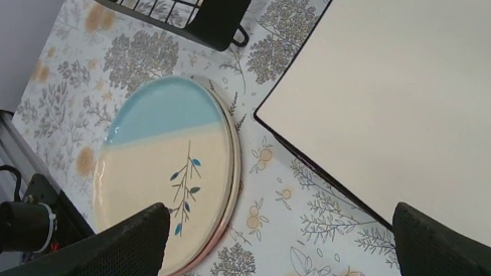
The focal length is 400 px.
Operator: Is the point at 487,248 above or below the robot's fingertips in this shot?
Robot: below
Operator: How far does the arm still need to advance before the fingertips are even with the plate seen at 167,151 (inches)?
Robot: 7.3 in
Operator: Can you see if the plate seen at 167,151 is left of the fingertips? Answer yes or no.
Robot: yes
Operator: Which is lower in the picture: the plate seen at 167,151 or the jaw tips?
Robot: the jaw tips
